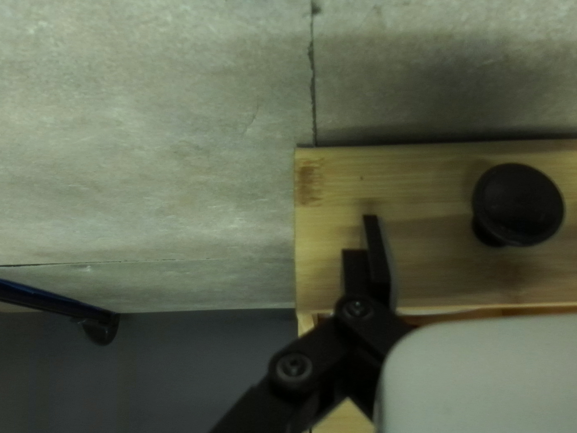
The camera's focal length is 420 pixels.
Give me the range from the camera to the black knob at (517,204). (Unit: m) Round it. Leave out the unit. -> 0.15
Could you figure out which of pixel (170,314) and pixel (511,372) is farther away? -> pixel (170,314)
What depth would a depth sensor at the camera report for pixel (80,396)? (Unit: m) Round it. Leave out the unit. -> 0.67
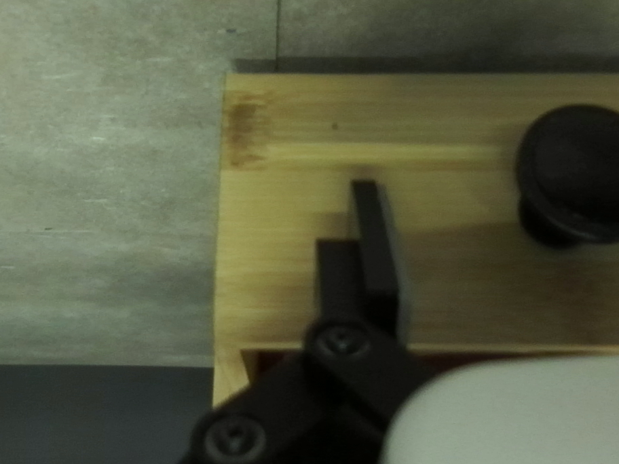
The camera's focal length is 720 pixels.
Give me the range from the camera to the wooden panel at (443,137). (Unit: m) Round it. Leave out the unit. -> 0.17
Could you figure out which of pixel (566,458) and the black knob at (591,173) is farther away? -> black knob at (591,173)
What depth would a depth sensor at the camera report for pixel (537,368)? (Unit: m) Round it. Leave out the unit. -> 0.08
